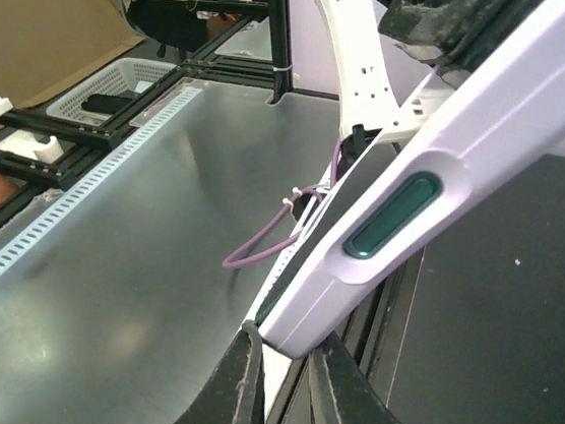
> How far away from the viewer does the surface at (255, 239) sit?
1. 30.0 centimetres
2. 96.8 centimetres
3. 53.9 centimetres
3. 53.9 centimetres
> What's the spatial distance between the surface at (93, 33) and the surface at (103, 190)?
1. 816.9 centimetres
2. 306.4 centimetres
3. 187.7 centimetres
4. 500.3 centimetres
2. 306.4 centimetres
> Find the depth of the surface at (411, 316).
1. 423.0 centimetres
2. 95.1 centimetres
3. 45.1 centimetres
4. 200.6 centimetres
3. 45.1 centimetres
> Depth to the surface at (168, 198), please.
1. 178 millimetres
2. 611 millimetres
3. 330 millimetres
2. 611 millimetres
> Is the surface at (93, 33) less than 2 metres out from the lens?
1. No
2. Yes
1. No
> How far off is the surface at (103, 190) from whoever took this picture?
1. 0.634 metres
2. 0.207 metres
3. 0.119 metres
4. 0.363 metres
1. 0.634 metres
